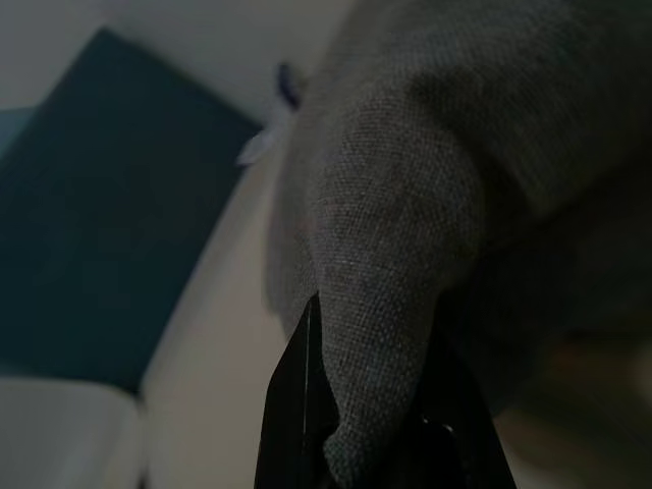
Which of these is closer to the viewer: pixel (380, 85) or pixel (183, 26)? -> pixel (380, 85)
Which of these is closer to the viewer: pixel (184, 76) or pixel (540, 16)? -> pixel (540, 16)
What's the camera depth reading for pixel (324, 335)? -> 7 cm
